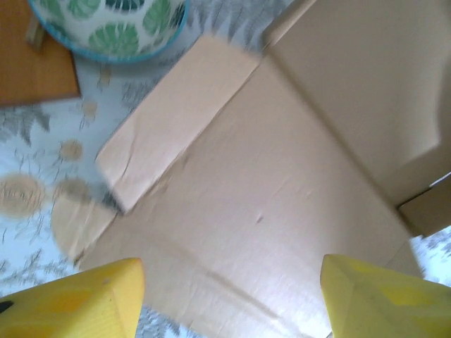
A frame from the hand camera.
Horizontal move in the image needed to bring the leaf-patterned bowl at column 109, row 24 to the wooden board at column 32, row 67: left.
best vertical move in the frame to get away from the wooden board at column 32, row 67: down
